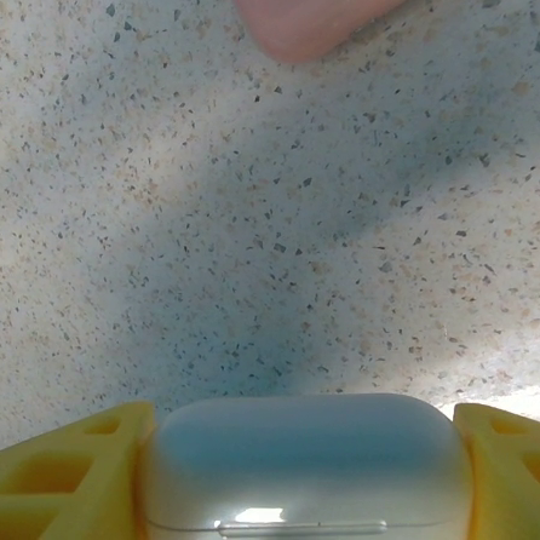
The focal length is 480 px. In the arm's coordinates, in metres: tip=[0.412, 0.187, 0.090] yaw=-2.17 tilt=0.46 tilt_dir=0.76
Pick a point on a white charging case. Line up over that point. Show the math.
White charging case: at (337, 466)
Where the gripper would land: (407, 282)
Gap right in the image ≈ 0.014 m (measured in the arm's xy plane; from this camera angle, the point appears left of the landing spot)
Gap up in the image ≈ 0.012 m (measured in the arm's xy plane; from this camera angle, the point appears below the landing spot)
Image right, in the arm's axes = (cos(yaw), sin(yaw)) = (cos(-2.17), sin(-2.17)) = (-0.564, -0.826)
Image up, in the arm's axes = (-sin(yaw), cos(yaw)) = (0.826, -0.564)
Move = gap right · image right + gap up · image up = 0.014 · (-0.564, -0.826) + 0.012 · (0.826, -0.564) = (0.002, -0.018) m
New position = tip + move = (0.412, 0.187) + (0.002, -0.018) = (0.414, 0.169) m
Distance to move = √(0.002² + (-0.018)²) = 0.018 m
Already lined up (within 0.02 m)? 0.018 < 0.02, so yes
